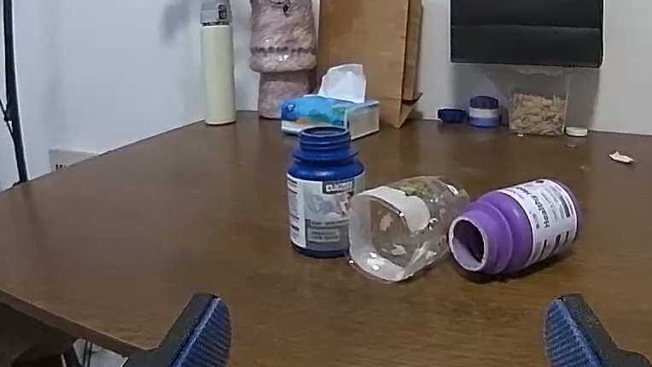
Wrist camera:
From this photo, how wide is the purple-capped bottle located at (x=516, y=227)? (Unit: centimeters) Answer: That'd be about 6.1 centimeters.
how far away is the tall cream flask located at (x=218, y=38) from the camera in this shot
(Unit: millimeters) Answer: Estimated at 933 millimeters.
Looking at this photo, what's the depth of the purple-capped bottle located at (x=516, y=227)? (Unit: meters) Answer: Roughly 0.370 meters.
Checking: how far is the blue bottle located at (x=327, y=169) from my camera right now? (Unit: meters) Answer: 0.413 meters.
